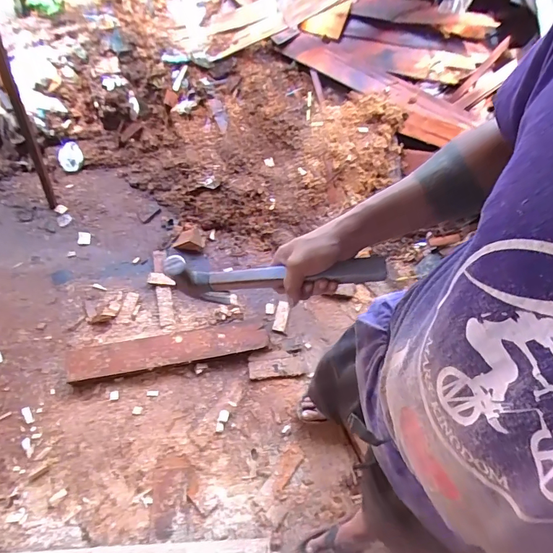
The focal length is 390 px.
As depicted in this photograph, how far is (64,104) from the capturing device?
1.791 m

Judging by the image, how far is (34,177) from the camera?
5.922 feet

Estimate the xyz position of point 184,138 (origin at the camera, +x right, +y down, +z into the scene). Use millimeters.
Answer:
(-403, -607, 1706)

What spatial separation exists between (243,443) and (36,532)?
634mm

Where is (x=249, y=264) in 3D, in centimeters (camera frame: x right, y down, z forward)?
(-11.0, -4.9, 158.2)

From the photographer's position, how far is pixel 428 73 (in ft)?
5.255

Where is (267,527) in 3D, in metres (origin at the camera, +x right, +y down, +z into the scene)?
(-0.026, 0.724, 1.122)

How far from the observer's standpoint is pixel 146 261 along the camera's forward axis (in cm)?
156.6

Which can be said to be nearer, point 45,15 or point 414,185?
point 414,185

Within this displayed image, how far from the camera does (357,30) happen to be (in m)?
1.719

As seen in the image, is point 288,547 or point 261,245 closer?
point 288,547

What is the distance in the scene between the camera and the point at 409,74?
5.334ft

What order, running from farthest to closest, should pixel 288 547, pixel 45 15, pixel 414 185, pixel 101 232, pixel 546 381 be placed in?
pixel 45 15
pixel 101 232
pixel 288 547
pixel 414 185
pixel 546 381

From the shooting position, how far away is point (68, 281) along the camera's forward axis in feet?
5.001

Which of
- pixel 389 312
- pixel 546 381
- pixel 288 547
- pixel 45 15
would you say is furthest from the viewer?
pixel 45 15

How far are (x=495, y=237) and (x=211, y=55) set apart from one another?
1825 millimetres

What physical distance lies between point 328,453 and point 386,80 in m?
1.445

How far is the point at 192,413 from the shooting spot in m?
1.285

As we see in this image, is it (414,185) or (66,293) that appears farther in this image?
(66,293)

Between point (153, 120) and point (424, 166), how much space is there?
63.45 inches

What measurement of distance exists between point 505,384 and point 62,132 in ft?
6.961

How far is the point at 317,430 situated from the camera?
124.8 centimetres

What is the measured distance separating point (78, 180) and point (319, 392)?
5.279 feet
